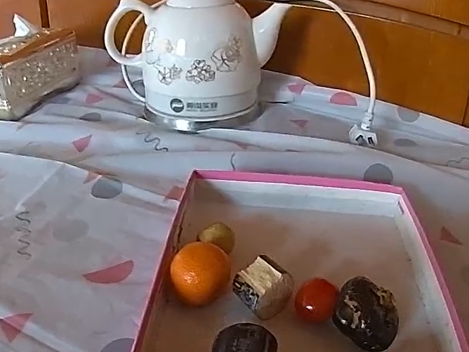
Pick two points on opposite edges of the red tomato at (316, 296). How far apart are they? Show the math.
Physical size ≈ 2.9 cm
Opposite edges: (306, 322), (324, 279)
Size in pixels = sqrt((324 - 306)^2 + (322 - 279)^2) = 47 px
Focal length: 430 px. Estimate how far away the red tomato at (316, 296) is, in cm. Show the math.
Distance = focal length * physical size / size in pixels = 430 * 2.9 / 47 = 26.5 cm
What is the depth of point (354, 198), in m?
0.355
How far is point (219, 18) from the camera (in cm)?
44.9
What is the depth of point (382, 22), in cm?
47.3
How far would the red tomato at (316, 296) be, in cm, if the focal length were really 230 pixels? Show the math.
Distance = focal length * physical size / size in pixels = 230 * 2.9 / 47 = 14.2 cm
